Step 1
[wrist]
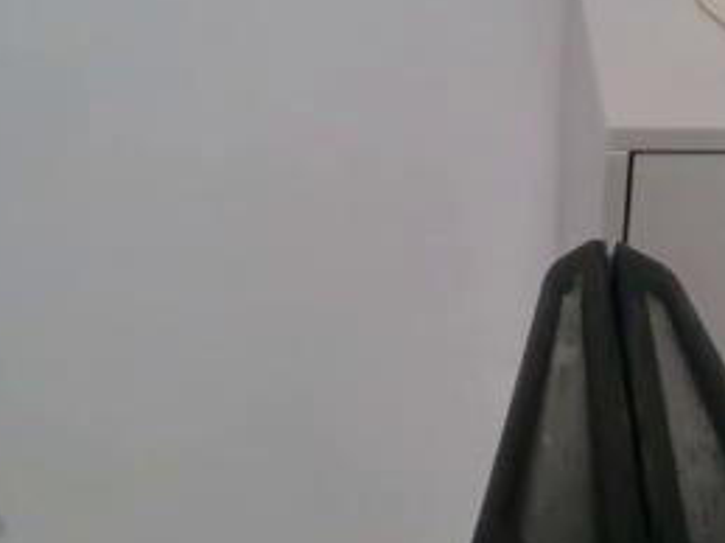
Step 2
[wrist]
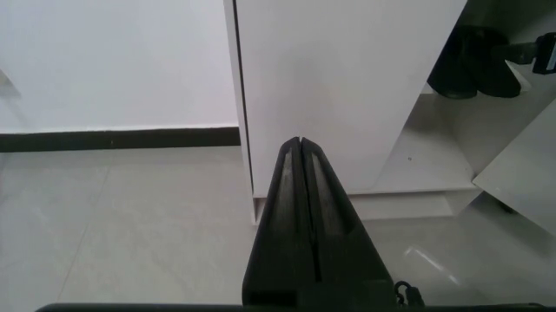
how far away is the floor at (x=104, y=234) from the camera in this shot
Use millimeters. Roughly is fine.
roughly 560 mm

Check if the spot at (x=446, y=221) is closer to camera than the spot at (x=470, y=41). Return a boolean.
false

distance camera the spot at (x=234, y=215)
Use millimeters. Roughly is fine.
roughly 590 mm

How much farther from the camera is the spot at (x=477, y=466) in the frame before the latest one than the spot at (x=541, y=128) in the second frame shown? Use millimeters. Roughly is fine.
325 mm

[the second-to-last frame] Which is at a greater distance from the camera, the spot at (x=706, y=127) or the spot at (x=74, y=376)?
the spot at (x=74, y=376)

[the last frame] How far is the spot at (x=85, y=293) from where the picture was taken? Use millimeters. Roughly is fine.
roughly 497 mm

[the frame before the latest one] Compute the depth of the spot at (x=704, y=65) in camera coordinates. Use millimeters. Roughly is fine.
roughly 328 mm

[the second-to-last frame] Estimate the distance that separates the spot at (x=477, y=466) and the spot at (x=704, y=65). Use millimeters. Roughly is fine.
roughly 439 mm

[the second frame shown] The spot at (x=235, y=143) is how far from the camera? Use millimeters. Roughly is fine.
roughly 682 mm

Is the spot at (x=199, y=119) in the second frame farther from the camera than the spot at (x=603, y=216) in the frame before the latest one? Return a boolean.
true

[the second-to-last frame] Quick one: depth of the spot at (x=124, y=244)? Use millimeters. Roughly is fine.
roughly 634 mm

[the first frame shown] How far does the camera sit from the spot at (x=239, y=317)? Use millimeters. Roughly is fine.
roughly 654 mm

